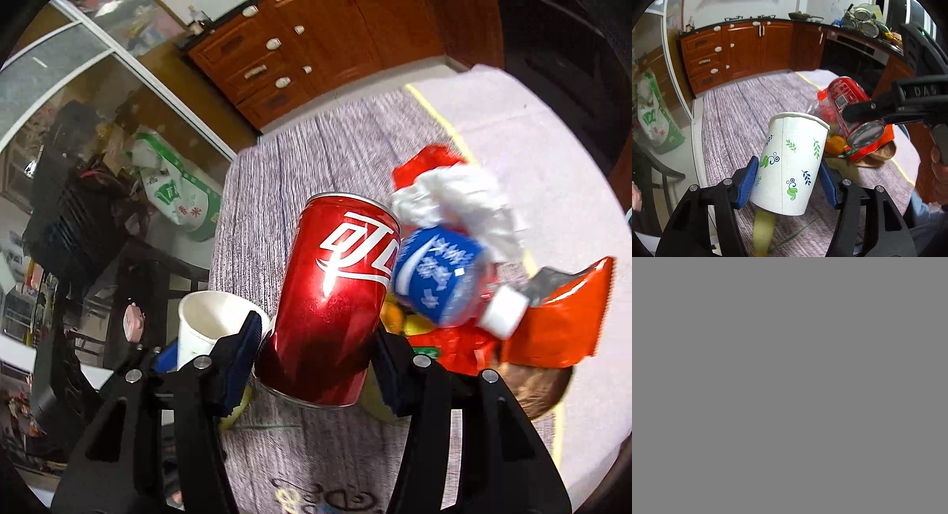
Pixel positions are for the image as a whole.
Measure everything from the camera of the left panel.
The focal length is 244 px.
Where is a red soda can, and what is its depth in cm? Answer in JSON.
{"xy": [336, 284], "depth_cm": 9.6}
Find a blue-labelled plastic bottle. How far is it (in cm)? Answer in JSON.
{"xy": [434, 277], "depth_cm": 13.2}
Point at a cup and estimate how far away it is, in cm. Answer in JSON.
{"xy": [202, 316], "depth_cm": 16.9}
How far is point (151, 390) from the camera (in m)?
0.06
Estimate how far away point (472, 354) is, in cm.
13.4
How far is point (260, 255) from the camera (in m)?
0.31
